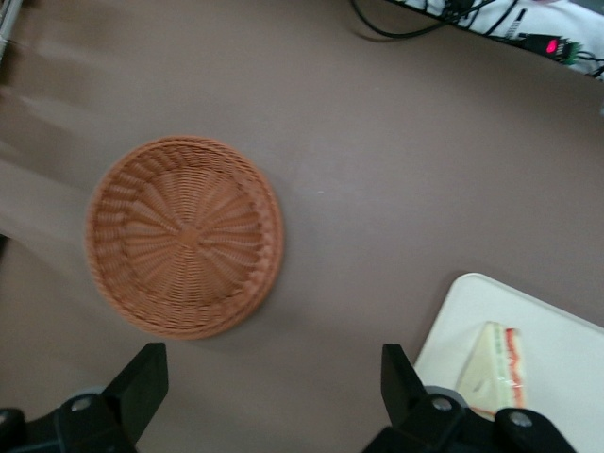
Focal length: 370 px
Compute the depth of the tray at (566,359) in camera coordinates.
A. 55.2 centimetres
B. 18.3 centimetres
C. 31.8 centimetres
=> A
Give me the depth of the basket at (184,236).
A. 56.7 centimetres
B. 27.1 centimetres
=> A
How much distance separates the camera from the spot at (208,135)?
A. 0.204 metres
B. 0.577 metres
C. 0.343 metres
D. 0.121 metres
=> B
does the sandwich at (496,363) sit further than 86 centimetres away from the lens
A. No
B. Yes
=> A
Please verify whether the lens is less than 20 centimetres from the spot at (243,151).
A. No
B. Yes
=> A
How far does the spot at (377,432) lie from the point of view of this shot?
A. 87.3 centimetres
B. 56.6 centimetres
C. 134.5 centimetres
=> B
